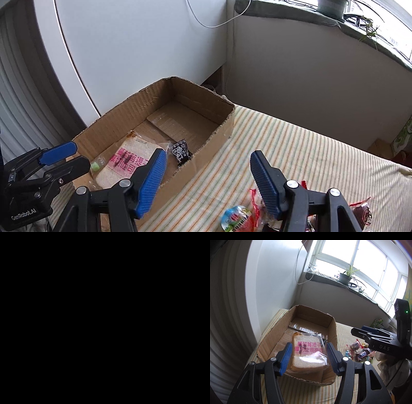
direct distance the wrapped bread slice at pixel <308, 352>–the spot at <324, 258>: 59 inches
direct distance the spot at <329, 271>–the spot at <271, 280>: 54 inches
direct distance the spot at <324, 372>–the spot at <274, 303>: 12 inches
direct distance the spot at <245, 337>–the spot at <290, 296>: 17 inches
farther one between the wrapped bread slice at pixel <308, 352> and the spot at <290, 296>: the spot at <290, 296>
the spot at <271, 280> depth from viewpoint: 8 inches
